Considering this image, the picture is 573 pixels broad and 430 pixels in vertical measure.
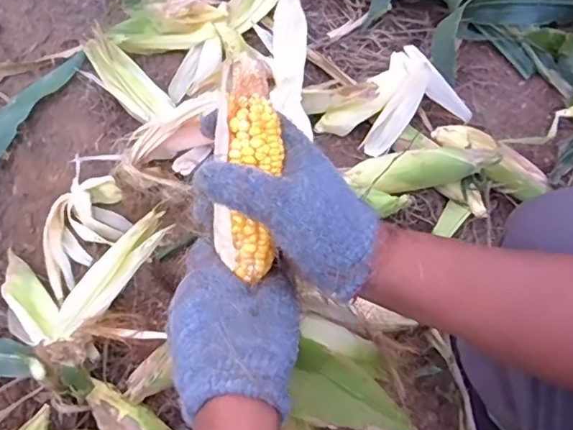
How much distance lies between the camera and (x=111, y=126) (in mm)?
985

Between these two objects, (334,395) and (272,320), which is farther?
(334,395)

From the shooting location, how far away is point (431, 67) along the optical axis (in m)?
1.001

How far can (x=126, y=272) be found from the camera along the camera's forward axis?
0.748 m

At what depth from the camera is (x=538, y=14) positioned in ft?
3.524

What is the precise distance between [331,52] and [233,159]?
0.854 meters

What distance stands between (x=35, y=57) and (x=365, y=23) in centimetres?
69.5

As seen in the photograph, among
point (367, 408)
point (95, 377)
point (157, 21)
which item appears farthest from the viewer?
point (157, 21)

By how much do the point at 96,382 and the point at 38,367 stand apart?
9.8cm

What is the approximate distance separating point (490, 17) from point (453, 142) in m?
0.280

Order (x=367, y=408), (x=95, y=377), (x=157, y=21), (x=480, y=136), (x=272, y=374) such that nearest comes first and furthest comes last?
1. (x=272, y=374)
2. (x=367, y=408)
3. (x=95, y=377)
4. (x=480, y=136)
5. (x=157, y=21)

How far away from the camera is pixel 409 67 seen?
3.332ft

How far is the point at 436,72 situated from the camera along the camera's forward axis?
39.69 inches

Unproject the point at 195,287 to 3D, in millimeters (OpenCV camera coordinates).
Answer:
(-60, 48, 358)

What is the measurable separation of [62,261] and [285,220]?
64.5 centimetres

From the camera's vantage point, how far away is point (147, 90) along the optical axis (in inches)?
39.23

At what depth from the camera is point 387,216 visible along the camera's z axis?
3.017ft

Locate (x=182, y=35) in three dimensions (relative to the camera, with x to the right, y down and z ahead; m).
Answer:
(-0.215, -0.373, 1.101)

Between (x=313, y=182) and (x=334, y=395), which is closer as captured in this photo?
(x=313, y=182)

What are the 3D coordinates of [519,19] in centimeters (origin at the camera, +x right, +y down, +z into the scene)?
(46.8, -39.3, 107.5)

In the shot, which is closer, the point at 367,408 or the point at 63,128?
the point at 367,408

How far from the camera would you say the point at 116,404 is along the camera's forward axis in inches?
28.87

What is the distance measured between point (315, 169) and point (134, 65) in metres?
0.747
